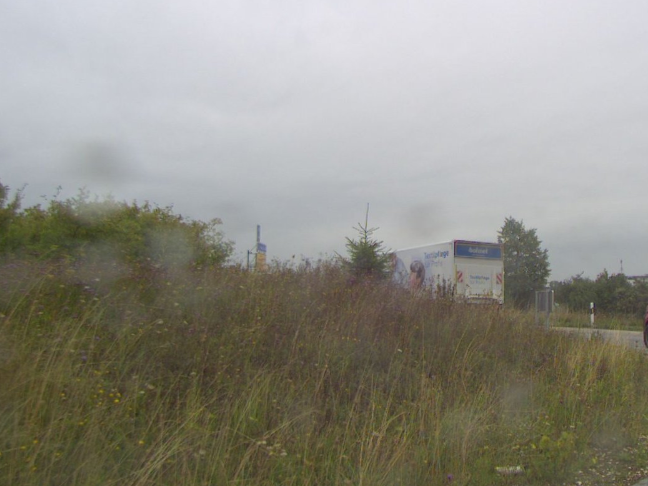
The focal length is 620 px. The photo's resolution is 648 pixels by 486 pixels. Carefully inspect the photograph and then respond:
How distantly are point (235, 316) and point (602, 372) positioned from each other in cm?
471

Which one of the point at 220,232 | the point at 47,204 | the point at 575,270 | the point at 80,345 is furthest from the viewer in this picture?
the point at 575,270

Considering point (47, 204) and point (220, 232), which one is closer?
point (47, 204)

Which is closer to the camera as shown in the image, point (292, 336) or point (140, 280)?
point (292, 336)

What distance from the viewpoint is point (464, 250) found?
24510 mm

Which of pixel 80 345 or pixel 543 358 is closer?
pixel 80 345

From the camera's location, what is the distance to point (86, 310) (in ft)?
22.3

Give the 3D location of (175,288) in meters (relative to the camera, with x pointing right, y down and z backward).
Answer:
(-1.74, 0.53, -7.60)

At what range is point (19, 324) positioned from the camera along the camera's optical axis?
236 inches

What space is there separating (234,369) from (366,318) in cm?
289

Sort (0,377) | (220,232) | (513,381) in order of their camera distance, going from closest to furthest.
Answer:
(0,377)
(513,381)
(220,232)

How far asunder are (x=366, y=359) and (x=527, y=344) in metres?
3.73

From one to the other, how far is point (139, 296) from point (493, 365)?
4.53 m

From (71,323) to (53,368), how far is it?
5.30 feet

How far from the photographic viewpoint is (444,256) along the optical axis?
2501 cm

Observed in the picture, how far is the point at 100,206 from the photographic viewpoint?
37.9 ft

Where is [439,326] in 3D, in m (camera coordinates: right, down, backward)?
(1.71, 1.19, -8.92)

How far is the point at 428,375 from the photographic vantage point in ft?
22.6

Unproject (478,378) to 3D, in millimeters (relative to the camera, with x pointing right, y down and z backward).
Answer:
(1881, 1592, -7286)

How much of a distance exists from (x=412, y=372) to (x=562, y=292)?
3566 centimetres

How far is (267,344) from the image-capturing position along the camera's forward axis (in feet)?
21.6

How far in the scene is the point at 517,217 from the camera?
124ft

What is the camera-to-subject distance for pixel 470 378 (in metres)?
7.20
